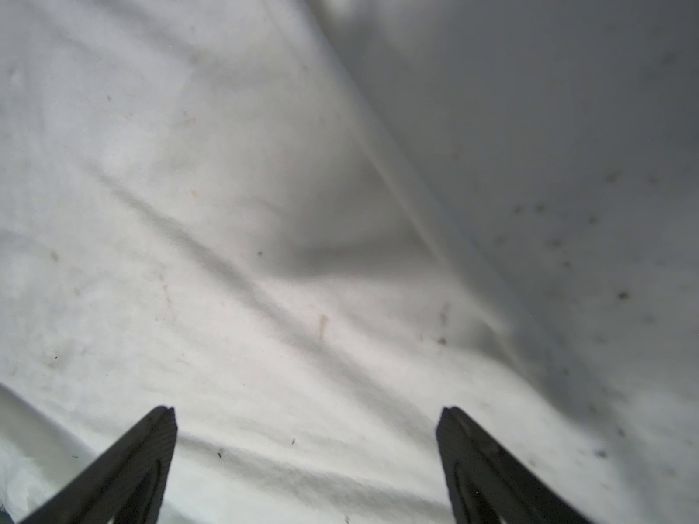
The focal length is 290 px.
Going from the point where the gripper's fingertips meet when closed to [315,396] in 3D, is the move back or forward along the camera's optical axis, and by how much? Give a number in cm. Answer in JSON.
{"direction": "forward", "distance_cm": 5.1}

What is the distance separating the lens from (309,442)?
153 millimetres

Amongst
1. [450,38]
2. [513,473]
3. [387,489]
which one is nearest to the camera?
[513,473]

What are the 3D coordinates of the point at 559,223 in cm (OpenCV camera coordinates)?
(6.8, -1.2, 10.7)

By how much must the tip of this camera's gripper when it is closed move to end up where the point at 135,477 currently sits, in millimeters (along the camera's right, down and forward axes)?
(-39, 2, -27)

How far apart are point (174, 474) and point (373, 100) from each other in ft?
0.791

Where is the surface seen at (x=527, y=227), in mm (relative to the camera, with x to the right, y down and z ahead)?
(59, -11, 109)

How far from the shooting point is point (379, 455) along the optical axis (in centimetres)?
14.6

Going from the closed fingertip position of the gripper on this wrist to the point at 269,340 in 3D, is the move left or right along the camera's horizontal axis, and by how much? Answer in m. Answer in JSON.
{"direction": "left", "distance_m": 0.026}

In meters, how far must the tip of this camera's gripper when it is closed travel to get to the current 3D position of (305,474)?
0.089

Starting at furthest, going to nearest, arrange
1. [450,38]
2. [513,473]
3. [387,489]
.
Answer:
1. [387,489]
2. [450,38]
3. [513,473]

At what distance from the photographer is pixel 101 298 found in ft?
0.523

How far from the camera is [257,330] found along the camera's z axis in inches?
5.57

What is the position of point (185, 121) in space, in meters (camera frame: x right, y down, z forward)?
(-0.073, -0.059, 0.120)

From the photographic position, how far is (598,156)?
10.1 cm

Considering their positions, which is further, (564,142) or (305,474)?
(305,474)

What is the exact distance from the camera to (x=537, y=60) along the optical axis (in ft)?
0.317

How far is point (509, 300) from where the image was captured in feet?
0.384

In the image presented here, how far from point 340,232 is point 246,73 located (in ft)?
0.232

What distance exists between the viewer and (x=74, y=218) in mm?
148

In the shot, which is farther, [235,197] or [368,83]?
[235,197]

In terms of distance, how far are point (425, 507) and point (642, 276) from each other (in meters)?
0.127

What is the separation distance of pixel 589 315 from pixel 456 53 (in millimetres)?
94

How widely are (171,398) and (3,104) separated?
0.187 m

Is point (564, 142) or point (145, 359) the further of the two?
point (145, 359)

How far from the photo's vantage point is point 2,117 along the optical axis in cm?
14.1

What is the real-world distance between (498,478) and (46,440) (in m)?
0.334
